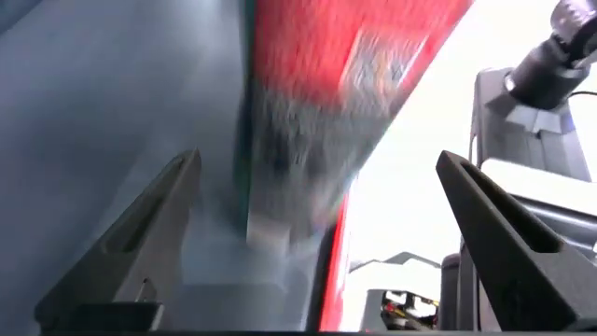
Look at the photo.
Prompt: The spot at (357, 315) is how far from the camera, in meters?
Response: 0.862 m.

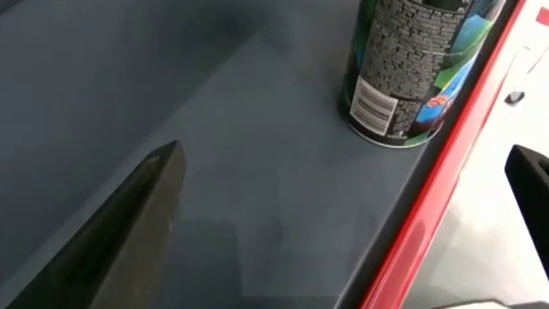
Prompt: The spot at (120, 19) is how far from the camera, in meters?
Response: 0.309 m.

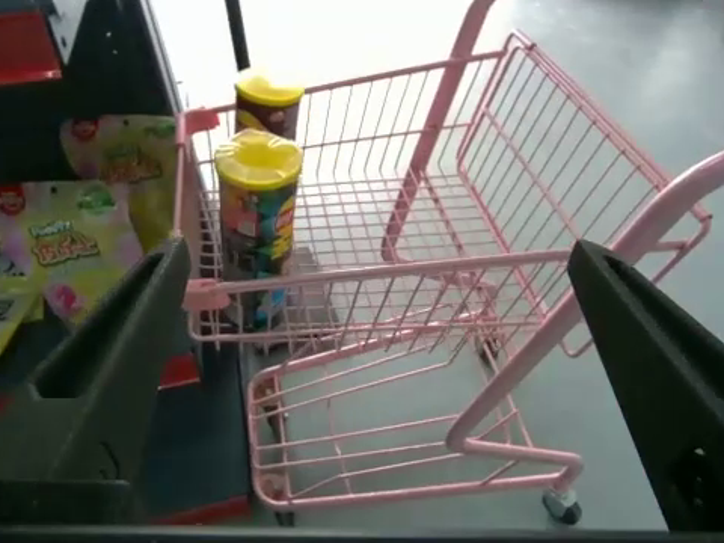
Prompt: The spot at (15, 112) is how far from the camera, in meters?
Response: 0.626 m.

